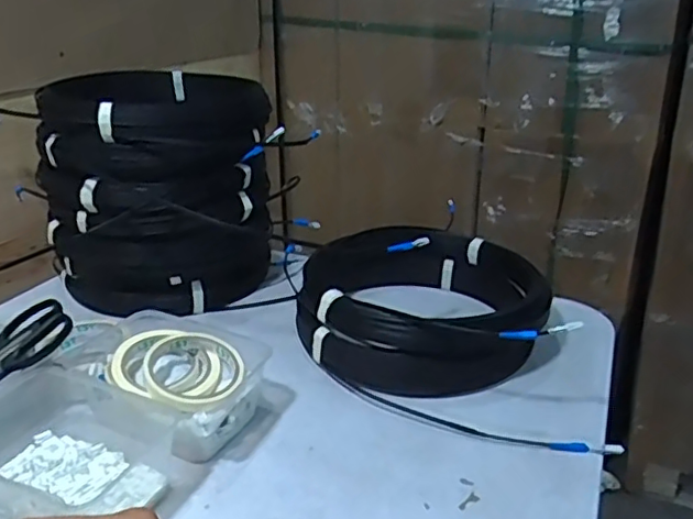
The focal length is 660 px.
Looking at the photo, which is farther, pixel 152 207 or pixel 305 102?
pixel 305 102

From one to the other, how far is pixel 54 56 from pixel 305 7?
0.62 metres

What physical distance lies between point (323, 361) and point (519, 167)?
813 millimetres

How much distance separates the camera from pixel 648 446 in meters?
1.47

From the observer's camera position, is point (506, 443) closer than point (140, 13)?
Yes

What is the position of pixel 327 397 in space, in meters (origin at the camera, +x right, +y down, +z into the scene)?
(-0.020, 0.143, 0.682)

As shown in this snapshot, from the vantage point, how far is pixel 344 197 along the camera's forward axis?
1.59m

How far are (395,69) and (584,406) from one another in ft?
3.11

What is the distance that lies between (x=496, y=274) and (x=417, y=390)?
0.21 meters

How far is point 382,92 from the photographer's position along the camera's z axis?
57.07 inches

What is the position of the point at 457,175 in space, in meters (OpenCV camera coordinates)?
(0.241, -0.184, 1.441)

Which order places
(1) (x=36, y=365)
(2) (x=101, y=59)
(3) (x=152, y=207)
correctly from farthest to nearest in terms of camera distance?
(2) (x=101, y=59) > (3) (x=152, y=207) > (1) (x=36, y=365)

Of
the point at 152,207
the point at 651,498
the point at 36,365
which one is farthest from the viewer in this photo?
the point at 651,498

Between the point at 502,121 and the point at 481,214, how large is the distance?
0.21 m

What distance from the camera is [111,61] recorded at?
1.12 m

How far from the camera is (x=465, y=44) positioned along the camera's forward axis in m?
1.34

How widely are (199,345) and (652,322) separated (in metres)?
1.03

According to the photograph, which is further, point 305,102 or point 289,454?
point 305,102

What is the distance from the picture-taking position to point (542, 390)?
0.68 m

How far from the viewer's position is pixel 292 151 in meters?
1.61

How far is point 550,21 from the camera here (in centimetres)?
126.2

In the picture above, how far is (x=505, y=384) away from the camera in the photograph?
688 millimetres

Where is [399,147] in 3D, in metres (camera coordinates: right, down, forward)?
(0.119, -0.250, 1.476)
